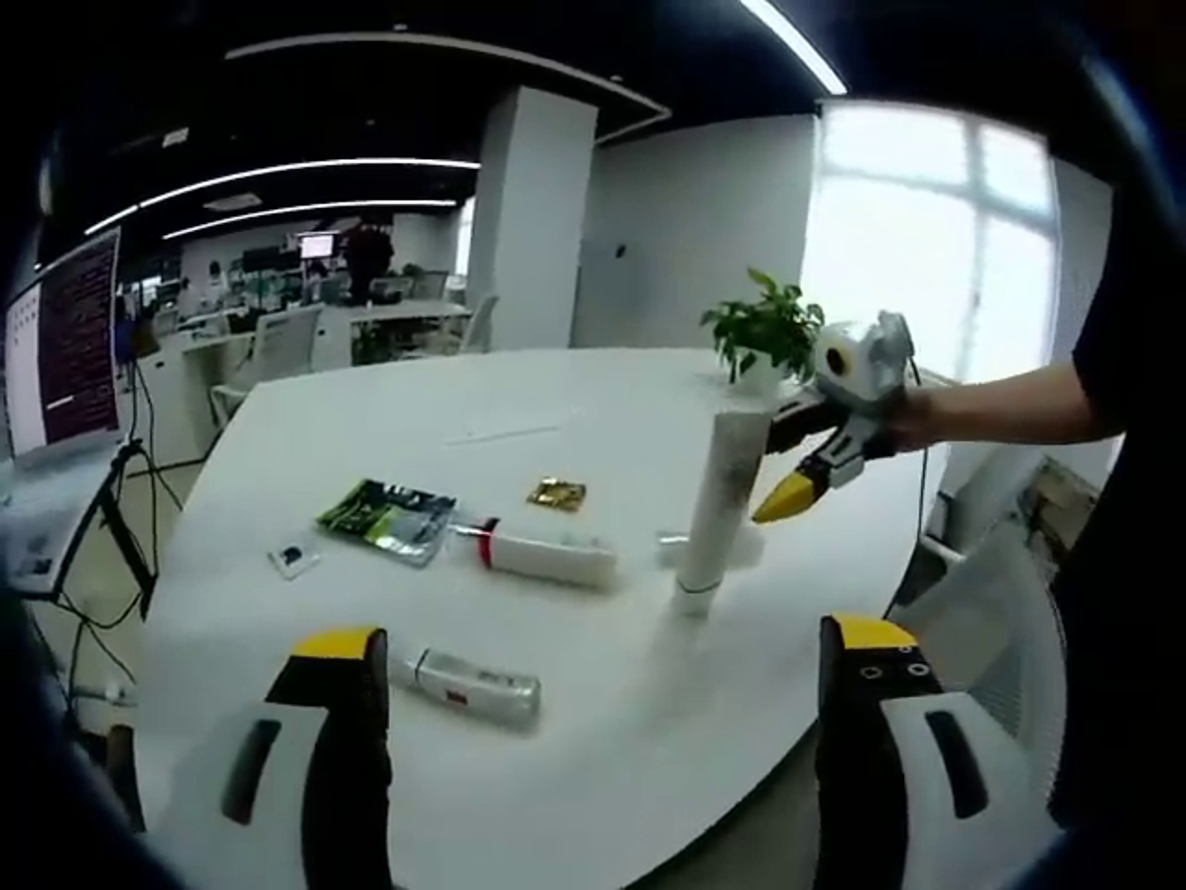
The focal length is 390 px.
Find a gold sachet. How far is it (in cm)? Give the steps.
Pixel: (555, 494)
Edges: (535, 488), (582, 499)
Apparent span = sqrt((582 - 535)^2 + (499 - 488)^2) = 48 px
Real span: about 6.2 cm
Distance from the camera = focal length * real span / apparent span = 390 * 6.2 / 48 = 50.4 cm
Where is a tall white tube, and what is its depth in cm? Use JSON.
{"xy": [712, 505], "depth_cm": 27.8}
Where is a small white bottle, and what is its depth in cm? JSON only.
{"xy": [475, 688], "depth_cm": 21.0}
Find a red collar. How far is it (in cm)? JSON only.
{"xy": [486, 544], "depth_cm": 34.6}
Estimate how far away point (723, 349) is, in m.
1.097
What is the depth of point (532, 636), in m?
0.290
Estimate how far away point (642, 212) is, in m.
3.230
